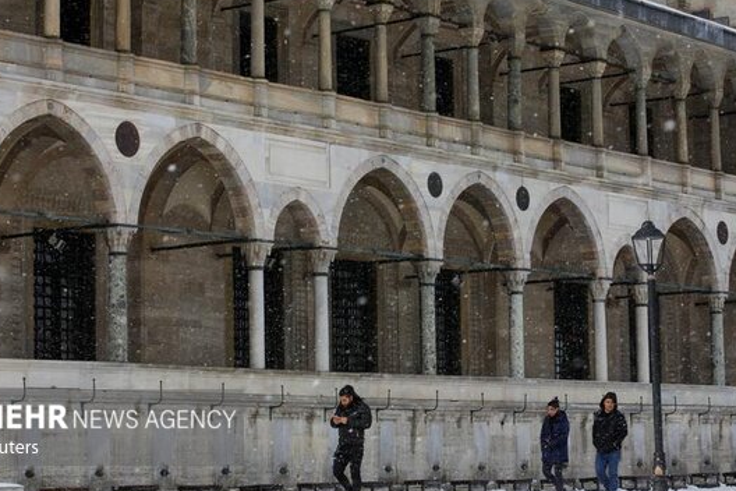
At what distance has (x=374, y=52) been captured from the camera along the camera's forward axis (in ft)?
136

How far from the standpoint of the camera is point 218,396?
1301 inches

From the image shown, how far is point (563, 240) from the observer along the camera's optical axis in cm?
4716

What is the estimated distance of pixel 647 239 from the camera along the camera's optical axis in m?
27.5

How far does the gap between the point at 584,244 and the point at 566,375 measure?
517 cm

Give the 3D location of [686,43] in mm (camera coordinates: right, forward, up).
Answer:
(7186, 46098, 4544)

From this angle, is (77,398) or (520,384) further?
(520,384)

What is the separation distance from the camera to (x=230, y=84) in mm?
35142

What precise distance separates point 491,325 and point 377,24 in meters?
9.01

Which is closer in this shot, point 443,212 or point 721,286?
point 443,212

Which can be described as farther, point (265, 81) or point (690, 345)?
point (690, 345)

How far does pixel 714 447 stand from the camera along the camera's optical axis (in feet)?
147

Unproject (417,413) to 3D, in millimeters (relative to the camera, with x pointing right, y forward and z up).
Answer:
(900, 37107, -3054)

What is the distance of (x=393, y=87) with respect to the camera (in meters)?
42.9

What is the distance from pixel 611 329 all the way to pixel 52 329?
17.4m

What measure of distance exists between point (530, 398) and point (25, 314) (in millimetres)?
10533

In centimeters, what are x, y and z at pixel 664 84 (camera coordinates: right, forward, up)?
(706, 4872, 384)

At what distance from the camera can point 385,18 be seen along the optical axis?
3831cm

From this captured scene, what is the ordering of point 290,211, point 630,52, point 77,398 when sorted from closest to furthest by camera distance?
point 77,398 → point 290,211 → point 630,52

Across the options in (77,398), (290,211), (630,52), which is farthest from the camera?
(630,52)

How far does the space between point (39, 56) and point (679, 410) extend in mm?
18197

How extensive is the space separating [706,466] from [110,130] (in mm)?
17723

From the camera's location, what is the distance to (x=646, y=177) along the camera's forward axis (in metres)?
45.0
